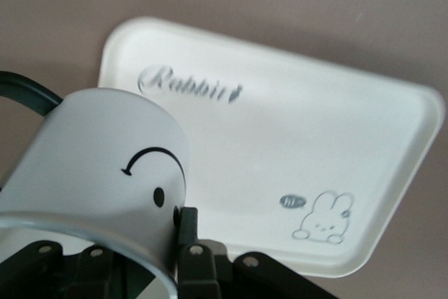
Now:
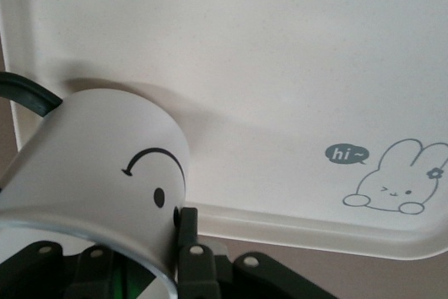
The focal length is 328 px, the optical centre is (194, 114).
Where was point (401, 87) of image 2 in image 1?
[320, 159]
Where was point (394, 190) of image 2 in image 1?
[323, 226]
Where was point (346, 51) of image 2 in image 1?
[289, 139]
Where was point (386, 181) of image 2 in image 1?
[318, 220]
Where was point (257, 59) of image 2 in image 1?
[240, 143]
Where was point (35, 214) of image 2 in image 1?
moved
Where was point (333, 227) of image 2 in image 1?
[287, 256]
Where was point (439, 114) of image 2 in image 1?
[343, 175]
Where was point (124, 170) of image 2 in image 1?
moved
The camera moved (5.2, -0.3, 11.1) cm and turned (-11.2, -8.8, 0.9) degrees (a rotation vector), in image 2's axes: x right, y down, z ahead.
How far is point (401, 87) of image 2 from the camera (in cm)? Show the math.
Match in image 1: (320, 159)
Lens distortion: small
Without the rotation = (320, 159) rotated by (11.2, 8.8, -0.9) degrees = (381, 93)
Disparity in x = 381 - 401 = -20 px
Pixels from centre = 381 - 194 = 187 px
Depth = (focal length × move right - pixels from centre × move ahead) / disparity = (328 × 5.2 - 187 × 11.1) / (-20) = (1705.6 - 2075.7) / (-20) = -370.1 / (-20) = 18.5 cm
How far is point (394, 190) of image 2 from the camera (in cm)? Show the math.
Match in image 1: (323, 226)
Lens distortion: small
Without the rotation = (323, 226) rotated by (11.2, 8.8, -0.9) degrees = (379, 161)
Disparity in y = 161 - 190 = -29 px
Pixels from centre = 161 - 114 = 47 px
Depth = (focal length × move down - pixels from centre × move ahead) / disparity = (328 × (-0.3) - 47 × 11.1) / (-29) = (-98.4 - 521.7) / (-29) = -620.1 / (-29) = 21.4 cm
